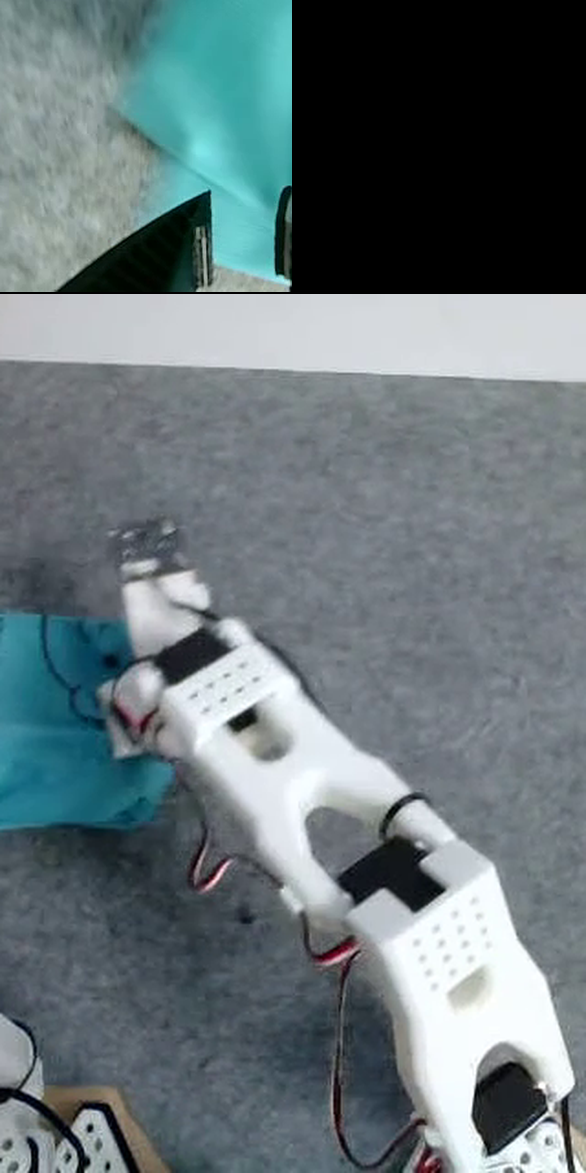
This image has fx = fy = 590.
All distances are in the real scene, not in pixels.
est. distance the spot at pixel (x=10, y=174) to the spot at pixel (x=8, y=37)	37 mm
the spot at pixel (x=8, y=37) z distance from camera	141 mm
measured depth of the spot at pixel (x=62, y=57)	142 mm
camera-to-spot at pixel (x=250, y=74) distance	128 mm
the spot at pixel (x=114, y=117) z-depth	147 mm
